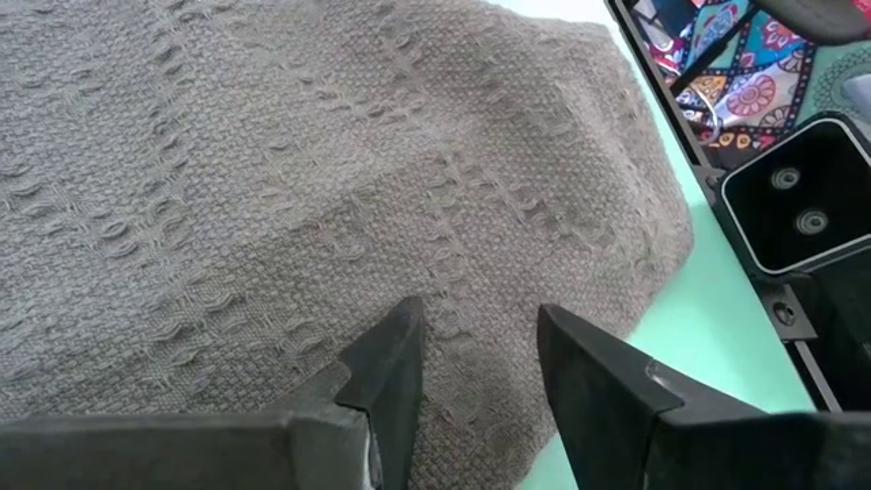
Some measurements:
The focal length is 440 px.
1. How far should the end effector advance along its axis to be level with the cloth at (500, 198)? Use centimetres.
3
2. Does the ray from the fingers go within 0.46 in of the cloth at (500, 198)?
no
